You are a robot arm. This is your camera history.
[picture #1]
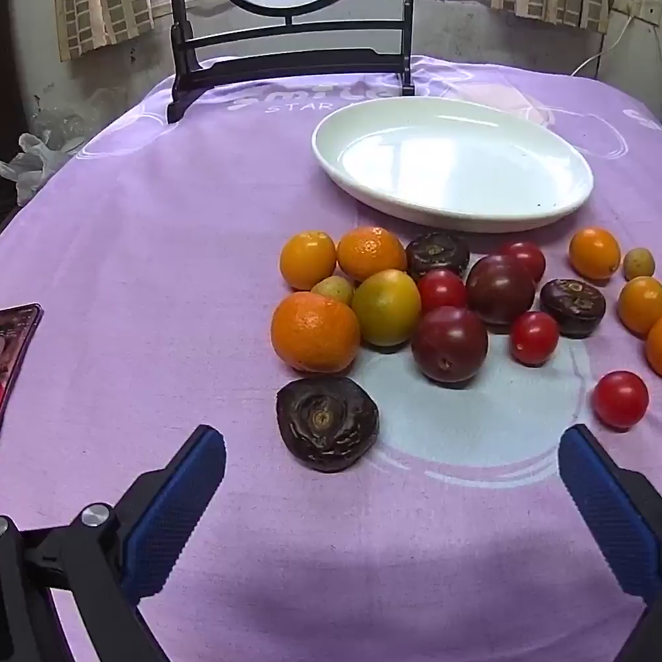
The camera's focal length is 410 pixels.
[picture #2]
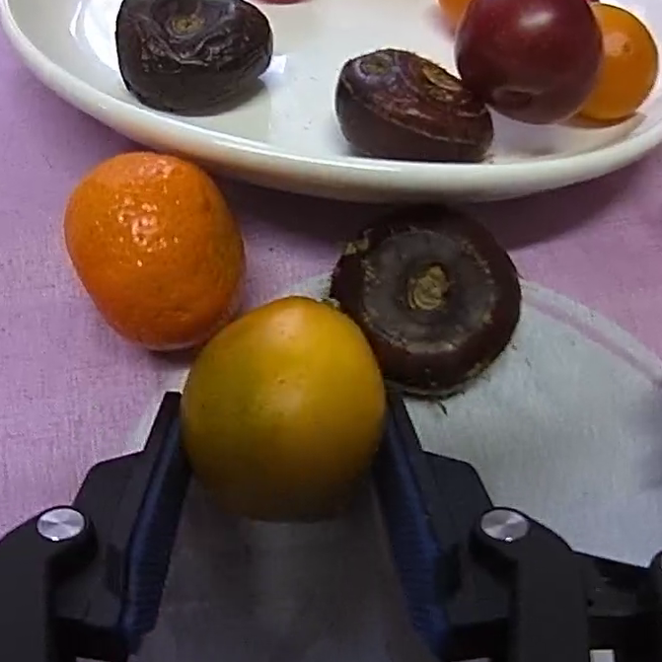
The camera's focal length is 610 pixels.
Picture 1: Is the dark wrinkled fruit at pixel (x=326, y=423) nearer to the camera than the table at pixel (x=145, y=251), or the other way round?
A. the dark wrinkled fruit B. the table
A. the dark wrinkled fruit
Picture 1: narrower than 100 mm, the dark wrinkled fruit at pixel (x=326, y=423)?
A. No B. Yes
B. Yes
